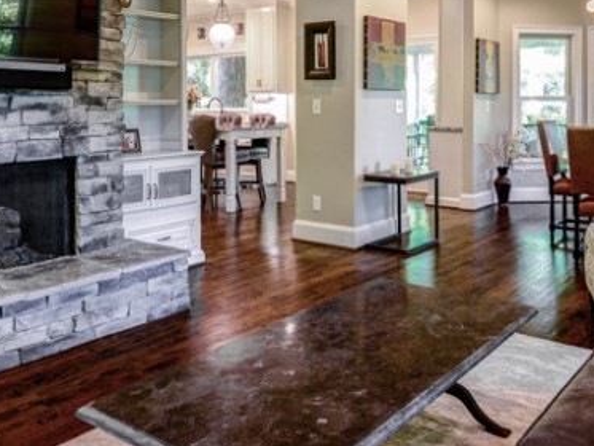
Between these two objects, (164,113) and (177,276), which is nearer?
(177,276)

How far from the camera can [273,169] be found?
869cm

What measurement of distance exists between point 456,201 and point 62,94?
4.74 metres

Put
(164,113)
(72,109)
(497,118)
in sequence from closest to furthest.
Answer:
(72,109), (164,113), (497,118)

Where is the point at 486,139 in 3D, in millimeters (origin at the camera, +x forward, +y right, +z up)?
(7207, 2140, 971)

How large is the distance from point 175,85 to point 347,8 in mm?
1481

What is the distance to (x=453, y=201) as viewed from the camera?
721cm

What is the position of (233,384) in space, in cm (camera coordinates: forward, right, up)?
(186, -16, -41)

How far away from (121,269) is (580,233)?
12.9 ft

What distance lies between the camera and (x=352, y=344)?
7.00 ft

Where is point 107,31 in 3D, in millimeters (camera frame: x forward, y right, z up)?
(3727, -1092, 1130)

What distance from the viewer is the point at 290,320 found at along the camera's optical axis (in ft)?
7.81

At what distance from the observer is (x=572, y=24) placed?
7.26 m

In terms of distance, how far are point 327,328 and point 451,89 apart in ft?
17.4

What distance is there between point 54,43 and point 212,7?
6.49 metres

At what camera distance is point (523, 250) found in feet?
17.0

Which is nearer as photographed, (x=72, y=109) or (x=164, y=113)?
(x=72, y=109)

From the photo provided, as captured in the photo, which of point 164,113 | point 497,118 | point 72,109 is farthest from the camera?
point 497,118

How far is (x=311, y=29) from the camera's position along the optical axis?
205 inches

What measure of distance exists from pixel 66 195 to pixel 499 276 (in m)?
2.80

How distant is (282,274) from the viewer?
15.1 feet

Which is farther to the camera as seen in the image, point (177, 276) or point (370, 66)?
point (370, 66)

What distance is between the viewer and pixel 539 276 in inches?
177
